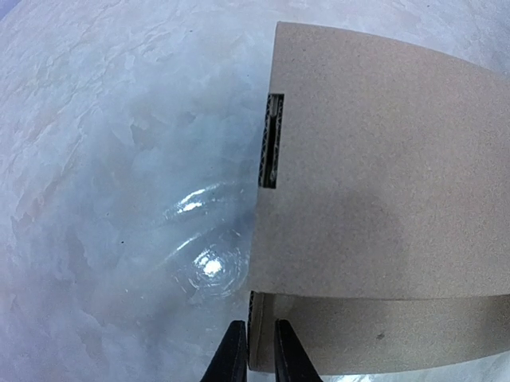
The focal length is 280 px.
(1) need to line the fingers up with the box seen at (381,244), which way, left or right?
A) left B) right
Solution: B)
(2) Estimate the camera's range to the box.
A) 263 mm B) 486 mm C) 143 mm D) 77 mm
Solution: D)
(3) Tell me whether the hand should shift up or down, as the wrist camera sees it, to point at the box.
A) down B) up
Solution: B)
